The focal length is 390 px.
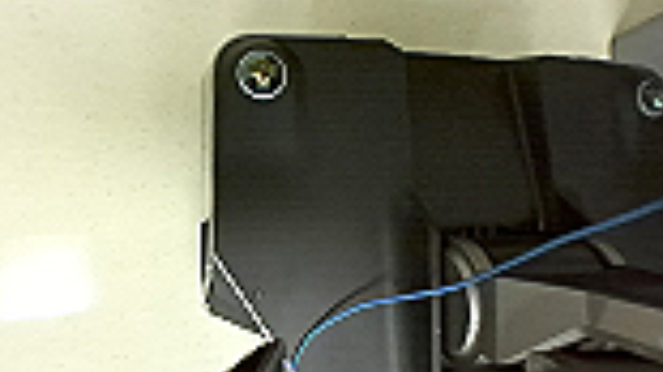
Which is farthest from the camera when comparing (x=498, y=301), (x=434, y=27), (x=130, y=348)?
(x=434, y=27)

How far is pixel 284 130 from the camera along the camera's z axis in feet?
1.436

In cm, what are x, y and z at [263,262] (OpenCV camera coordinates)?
(-7.1, 8.1, 40.8)

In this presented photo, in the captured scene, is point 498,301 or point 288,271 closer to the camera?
point 498,301

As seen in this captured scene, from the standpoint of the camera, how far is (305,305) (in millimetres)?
403

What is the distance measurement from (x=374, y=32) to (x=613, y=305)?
66.7 cm

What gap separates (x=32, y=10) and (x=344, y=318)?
714 millimetres

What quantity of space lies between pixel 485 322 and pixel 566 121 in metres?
0.324

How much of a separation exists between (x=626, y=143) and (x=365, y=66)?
15.17 inches

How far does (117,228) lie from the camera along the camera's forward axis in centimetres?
66.7

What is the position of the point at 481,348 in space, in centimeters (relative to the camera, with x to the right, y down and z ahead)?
(13.7, 14.9, 34.9)

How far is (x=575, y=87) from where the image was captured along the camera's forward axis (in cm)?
52.6

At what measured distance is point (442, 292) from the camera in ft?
1.189

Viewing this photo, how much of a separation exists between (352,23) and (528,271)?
595 millimetres

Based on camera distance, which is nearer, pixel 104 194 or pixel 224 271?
pixel 224 271

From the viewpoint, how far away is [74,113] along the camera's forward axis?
0.665 metres

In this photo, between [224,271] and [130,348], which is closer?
[224,271]

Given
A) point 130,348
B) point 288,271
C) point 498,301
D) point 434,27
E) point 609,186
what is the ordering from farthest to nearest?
point 434,27
point 130,348
point 609,186
point 288,271
point 498,301

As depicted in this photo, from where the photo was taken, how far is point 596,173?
0.511m

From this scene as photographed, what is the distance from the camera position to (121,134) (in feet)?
2.218

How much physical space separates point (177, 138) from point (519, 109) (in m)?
0.557

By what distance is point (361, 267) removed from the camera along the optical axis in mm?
417

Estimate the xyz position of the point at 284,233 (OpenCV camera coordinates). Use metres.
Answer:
(-0.050, 0.051, 0.417)
